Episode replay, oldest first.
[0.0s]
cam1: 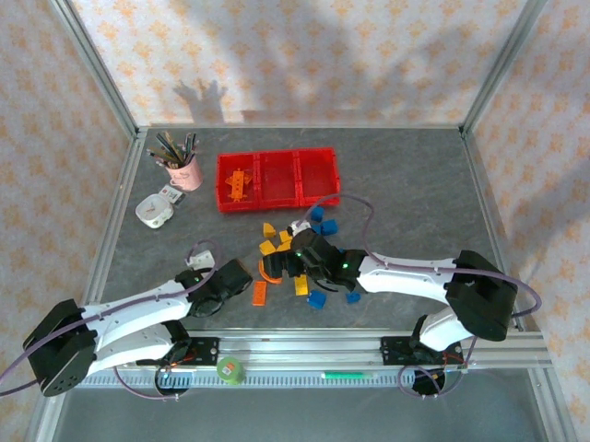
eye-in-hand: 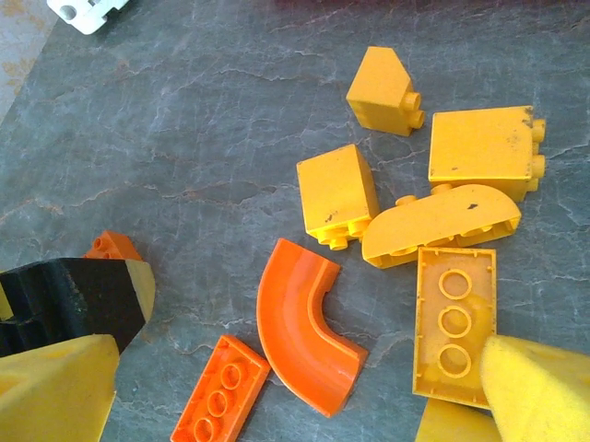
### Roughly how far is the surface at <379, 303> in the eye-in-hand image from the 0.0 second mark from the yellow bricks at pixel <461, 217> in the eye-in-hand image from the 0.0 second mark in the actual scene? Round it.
0.06m

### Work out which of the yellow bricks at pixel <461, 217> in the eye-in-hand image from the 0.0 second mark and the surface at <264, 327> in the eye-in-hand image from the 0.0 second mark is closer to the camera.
the yellow bricks at pixel <461, 217> in the eye-in-hand image from the 0.0 second mark

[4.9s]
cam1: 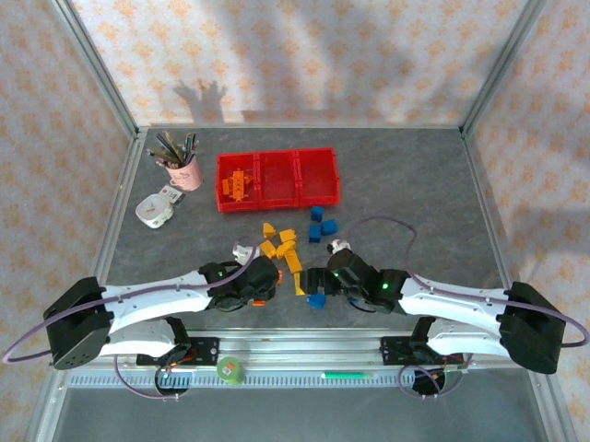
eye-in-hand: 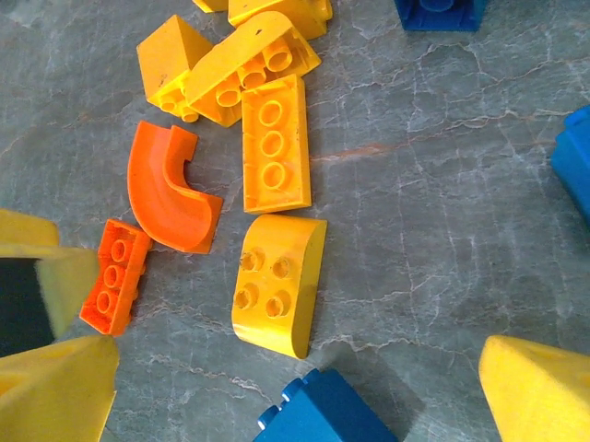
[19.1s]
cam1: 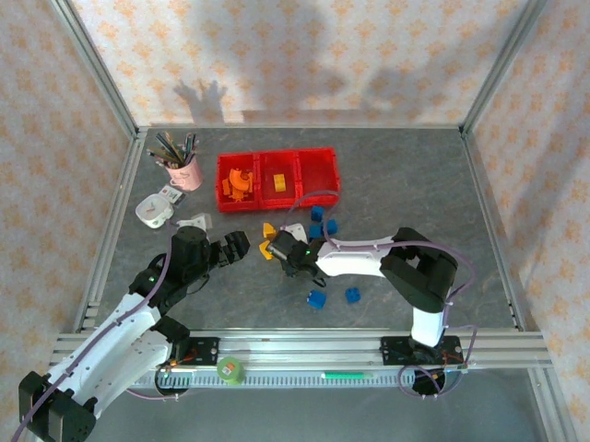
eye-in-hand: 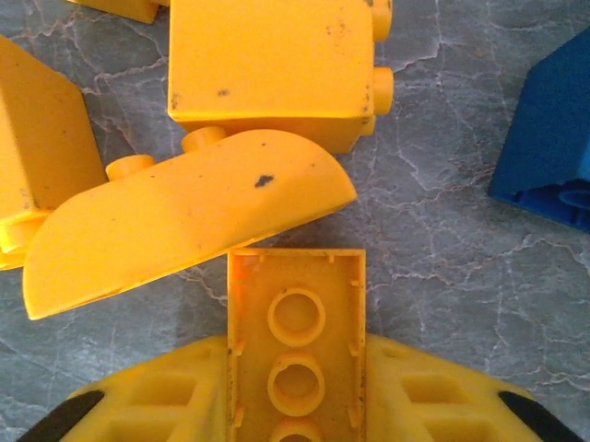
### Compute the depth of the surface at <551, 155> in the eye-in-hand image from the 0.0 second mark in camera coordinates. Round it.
0.16m

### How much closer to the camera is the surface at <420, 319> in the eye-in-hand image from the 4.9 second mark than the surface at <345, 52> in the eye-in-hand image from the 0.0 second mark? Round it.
0.09m

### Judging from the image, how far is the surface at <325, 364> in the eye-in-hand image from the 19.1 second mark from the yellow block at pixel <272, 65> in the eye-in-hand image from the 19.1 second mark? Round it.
0.07m

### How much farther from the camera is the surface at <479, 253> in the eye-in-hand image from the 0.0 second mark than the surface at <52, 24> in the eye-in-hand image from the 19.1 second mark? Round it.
0.06m

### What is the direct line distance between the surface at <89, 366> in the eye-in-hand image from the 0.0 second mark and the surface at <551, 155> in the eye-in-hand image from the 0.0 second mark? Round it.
0.20m

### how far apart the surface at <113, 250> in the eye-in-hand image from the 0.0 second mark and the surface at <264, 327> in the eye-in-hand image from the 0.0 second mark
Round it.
0.13m

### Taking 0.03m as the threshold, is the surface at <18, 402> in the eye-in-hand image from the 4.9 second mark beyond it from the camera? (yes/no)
yes

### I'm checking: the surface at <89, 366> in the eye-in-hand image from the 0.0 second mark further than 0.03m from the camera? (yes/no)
yes

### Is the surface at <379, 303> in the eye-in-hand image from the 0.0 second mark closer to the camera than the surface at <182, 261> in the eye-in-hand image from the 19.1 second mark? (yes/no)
no

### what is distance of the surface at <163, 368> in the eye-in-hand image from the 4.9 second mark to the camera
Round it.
0.20m

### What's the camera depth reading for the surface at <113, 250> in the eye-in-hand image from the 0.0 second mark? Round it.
0.25m

